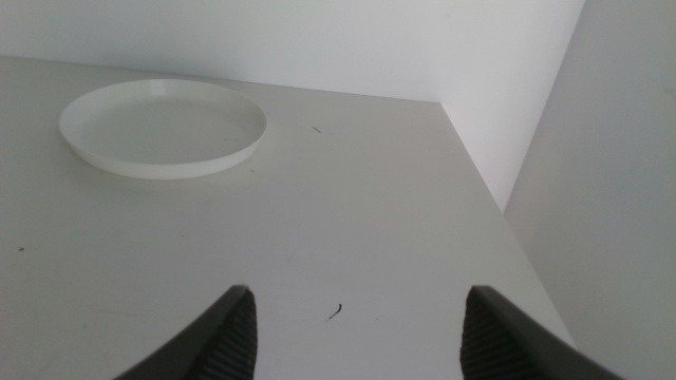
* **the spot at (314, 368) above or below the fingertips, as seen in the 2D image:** Below.
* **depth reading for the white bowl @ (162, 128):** 48.5 cm.
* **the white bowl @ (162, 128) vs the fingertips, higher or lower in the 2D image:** Higher.
